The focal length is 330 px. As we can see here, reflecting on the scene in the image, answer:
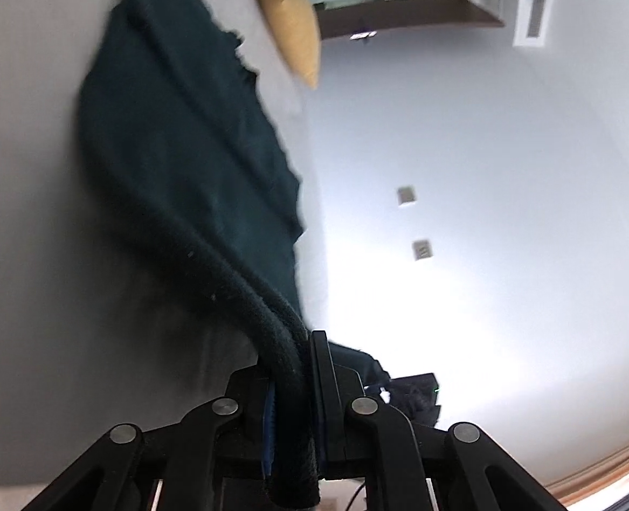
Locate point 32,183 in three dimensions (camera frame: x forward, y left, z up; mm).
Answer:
(85, 101, 27)

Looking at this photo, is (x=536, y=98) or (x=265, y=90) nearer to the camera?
(x=265, y=90)

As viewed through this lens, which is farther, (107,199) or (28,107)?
(107,199)

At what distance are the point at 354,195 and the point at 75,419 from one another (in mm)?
1843

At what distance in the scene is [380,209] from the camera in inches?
71.22

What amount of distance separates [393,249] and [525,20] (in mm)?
2383

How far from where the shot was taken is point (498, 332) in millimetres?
1506

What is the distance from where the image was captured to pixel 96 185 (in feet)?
0.388

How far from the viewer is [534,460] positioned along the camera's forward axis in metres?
1.275

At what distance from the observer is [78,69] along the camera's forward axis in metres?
0.108

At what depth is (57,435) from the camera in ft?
0.244

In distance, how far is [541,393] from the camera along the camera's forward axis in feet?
4.449

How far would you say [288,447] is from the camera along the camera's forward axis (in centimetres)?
8.9

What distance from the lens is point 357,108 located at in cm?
204.8

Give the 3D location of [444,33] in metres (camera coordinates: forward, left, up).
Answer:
(2.166, -1.122, 1.848)

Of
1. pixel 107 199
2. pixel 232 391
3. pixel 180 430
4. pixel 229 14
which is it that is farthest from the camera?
pixel 229 14

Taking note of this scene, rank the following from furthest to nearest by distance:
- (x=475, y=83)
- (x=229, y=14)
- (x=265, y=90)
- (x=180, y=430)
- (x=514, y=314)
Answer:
(x=475, y=83)
(x=514, y=314)
(x=265, y=90)
(x=229, y=14)
(x=180, y=430)

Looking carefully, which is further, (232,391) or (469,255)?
(469,255)

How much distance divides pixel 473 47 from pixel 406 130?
3.857ft

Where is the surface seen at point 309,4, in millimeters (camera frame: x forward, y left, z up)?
(731, 1, 696)

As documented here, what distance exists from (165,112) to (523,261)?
186.0 centimetres

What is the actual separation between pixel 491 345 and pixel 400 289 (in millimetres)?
582

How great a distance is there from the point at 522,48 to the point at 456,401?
9.157 feet
